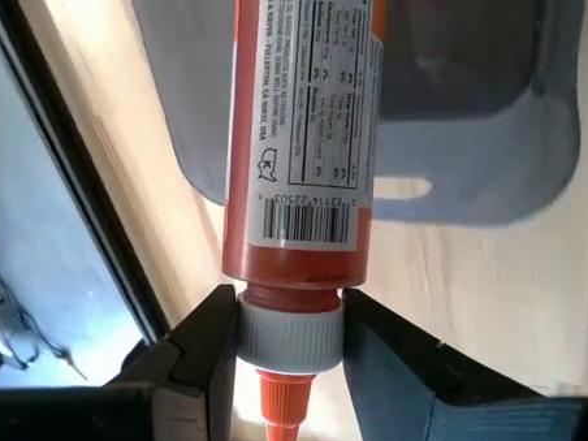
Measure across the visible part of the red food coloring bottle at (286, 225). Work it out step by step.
Real span: about 3.3 cm
Edges: (224, 222), (369, 230)
Span in the image = sqrt((369 - 224)^2 + (230 - 222)^2) = 145 px
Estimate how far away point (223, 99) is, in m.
0.25
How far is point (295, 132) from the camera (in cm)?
8.6
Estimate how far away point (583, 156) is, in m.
0.18
